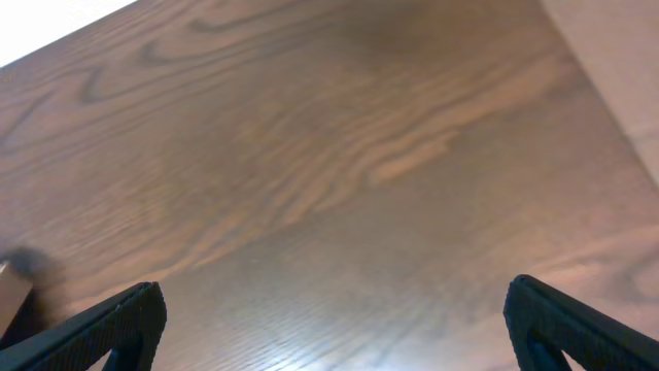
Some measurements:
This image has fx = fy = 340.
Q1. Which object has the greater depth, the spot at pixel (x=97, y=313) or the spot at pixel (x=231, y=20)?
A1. The spot at pixel (x=231, y=20)

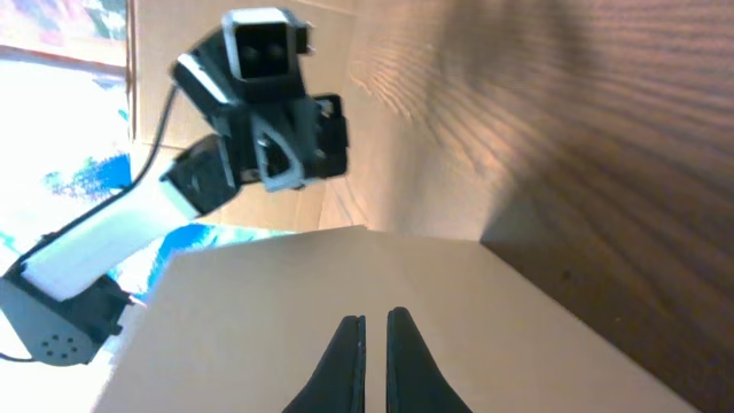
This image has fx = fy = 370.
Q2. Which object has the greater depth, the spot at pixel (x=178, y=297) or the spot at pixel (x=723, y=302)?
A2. The spot at pixel (x=178, y=297)

